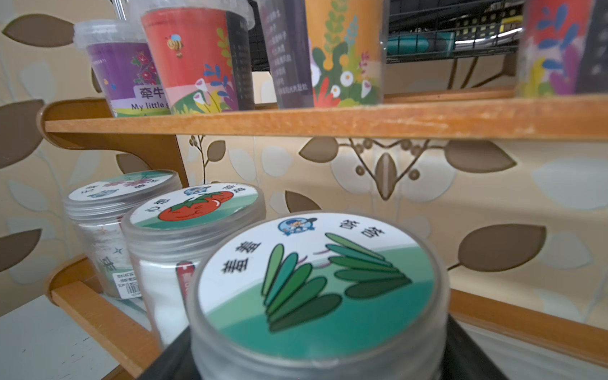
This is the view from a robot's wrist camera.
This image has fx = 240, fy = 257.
additional distance the surface at (x=150, y=164) beyond the surface at (x=602, y=348) = 16 cm.
measured depth of the surface at (x=599, y=53) = 6 cm.
Distance (the surface at (x=602, y=348), the surface at (x=150, y=164)) = 40 cm.
